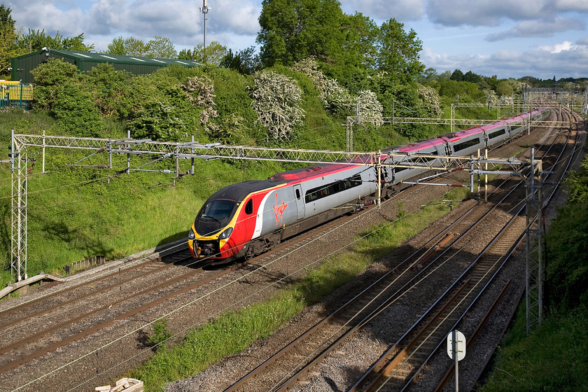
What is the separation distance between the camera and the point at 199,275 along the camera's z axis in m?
20.5

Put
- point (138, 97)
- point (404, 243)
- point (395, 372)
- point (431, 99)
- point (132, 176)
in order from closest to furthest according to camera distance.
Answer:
point (395, 372) → point (404, 243) → point (132, 176) → point (138, 97) → point (431, 99)

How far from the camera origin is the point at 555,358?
12.5 m

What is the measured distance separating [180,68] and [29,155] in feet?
47.4

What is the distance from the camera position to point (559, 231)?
18.8m

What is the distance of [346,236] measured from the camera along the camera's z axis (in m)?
24.8

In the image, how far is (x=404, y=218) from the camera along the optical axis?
28.1 metres

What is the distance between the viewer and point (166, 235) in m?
26.2

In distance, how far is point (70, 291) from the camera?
19078 mm

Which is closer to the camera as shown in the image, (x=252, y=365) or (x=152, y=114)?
(x=252, y=365)

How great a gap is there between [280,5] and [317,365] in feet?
133

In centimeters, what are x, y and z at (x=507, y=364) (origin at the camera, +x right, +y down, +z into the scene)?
(502, 396, 1278)

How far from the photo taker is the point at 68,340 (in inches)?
584

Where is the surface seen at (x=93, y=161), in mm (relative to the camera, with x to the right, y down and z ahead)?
(-10931, -1889, 29594)

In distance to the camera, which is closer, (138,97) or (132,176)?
(132,176)

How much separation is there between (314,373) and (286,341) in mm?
1975

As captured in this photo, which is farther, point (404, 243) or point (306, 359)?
point (404, 243)

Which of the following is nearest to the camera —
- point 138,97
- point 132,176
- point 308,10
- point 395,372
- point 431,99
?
point 395,372

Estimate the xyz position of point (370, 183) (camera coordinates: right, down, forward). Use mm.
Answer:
(4118, -696, 29172)

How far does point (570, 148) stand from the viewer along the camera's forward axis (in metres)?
49.6

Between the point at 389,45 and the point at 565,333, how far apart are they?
53.6 metres

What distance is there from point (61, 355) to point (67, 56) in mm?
30179

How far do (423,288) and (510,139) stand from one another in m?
37.6
